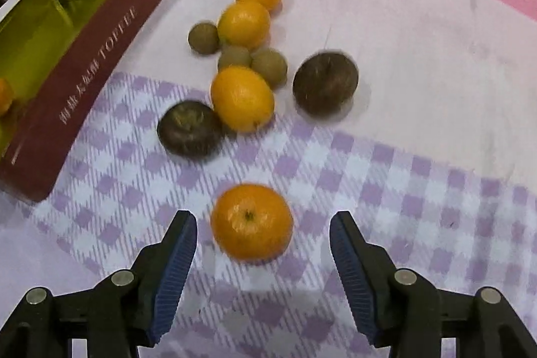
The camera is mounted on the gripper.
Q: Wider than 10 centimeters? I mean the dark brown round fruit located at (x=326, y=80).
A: No.
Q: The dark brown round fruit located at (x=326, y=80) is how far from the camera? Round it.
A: 0.17 meters.
